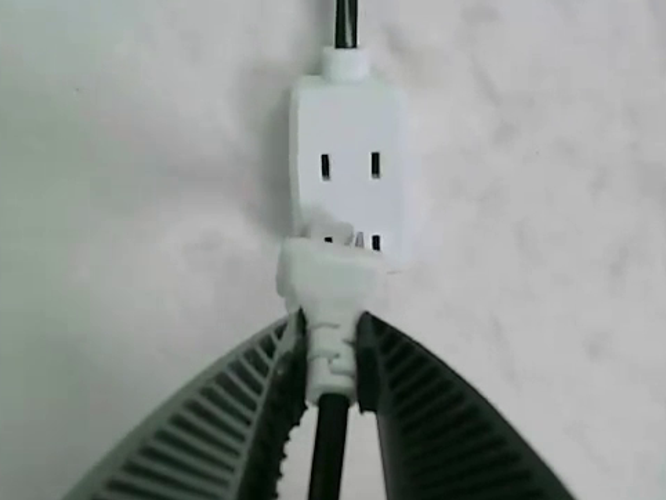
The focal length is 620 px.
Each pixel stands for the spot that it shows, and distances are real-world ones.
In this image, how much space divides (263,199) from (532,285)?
0.083 metres

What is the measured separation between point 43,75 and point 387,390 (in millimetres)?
118

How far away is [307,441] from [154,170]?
0.104 m

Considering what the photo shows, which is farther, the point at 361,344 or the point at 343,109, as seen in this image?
the point at 343,109

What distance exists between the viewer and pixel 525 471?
3.37 inches

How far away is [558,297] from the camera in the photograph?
7.31 inches

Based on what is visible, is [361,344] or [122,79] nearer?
[361,344]

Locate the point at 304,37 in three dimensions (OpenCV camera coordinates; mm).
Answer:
(-7, -52, 152)

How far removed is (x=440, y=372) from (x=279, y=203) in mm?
81

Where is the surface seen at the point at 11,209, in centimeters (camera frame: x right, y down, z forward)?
(-8.9, -1.1, 17.7)

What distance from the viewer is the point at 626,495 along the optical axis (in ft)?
0.734

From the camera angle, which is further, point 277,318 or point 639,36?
point 277,318

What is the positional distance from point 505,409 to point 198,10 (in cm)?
15.3

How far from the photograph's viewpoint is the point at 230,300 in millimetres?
189

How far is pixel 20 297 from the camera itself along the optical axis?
190 millimetres

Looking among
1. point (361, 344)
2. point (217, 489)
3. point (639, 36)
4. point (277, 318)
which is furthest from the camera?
point (277, 318)

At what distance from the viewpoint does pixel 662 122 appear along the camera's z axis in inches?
6.29

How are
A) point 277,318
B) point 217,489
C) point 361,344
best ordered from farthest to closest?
point 277,318 → point 361,344 → point 217,489

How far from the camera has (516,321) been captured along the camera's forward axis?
190 millimetres

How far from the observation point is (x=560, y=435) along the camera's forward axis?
0.692ft

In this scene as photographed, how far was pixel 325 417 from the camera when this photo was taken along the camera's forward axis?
4.53 inches

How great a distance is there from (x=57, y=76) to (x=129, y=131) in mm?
21

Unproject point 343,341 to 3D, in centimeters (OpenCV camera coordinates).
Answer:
(0.2, 1.8, 12.4)
